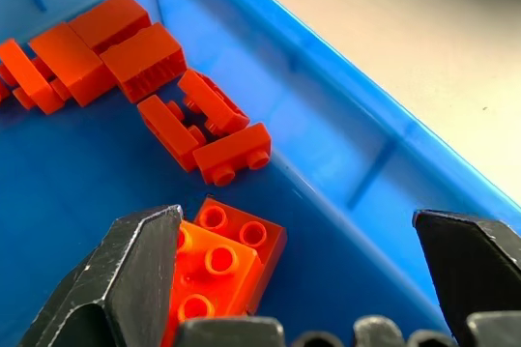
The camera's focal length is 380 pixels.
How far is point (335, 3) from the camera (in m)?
0.181
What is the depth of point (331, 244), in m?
0.146
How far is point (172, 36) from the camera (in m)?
0.163
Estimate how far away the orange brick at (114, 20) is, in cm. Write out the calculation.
True size ≈ 2.9 cm
Edges: (82, 39), (140, 5)
Size in the image = √((140 − 82)² + (39 − 5)²) = 67 px
Distance = focal length × true size / size in the image = 380 × 2.9 / 67 = 16.4 cm
